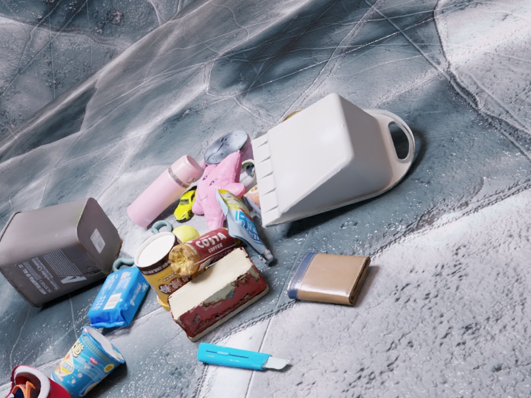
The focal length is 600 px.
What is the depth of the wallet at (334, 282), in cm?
94.9
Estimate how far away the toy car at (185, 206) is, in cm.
139.3
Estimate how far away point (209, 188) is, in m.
1.256
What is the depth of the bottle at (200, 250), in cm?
111.4
